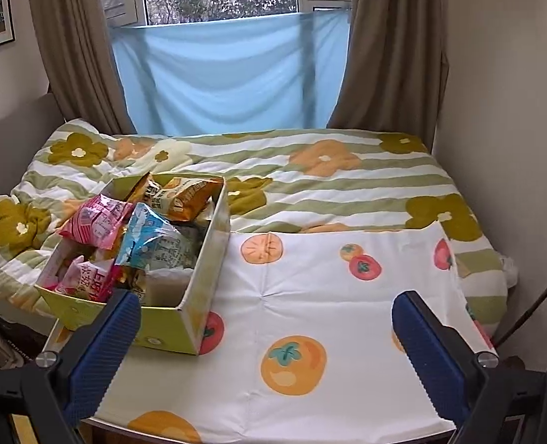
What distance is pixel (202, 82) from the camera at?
1574mm
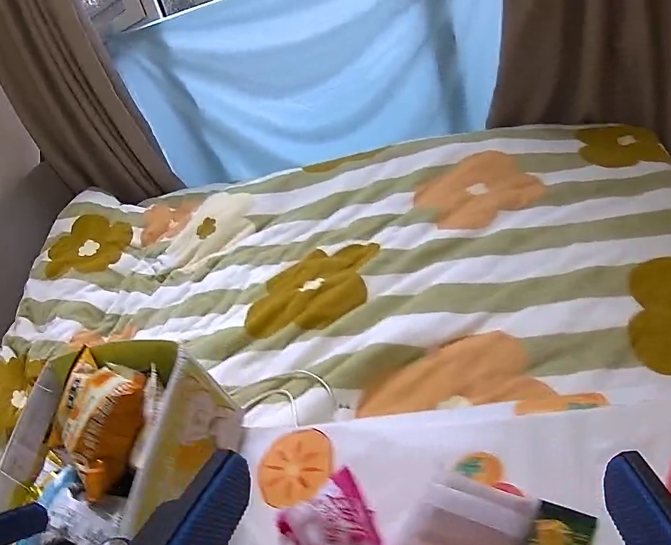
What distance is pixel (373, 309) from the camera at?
770mm
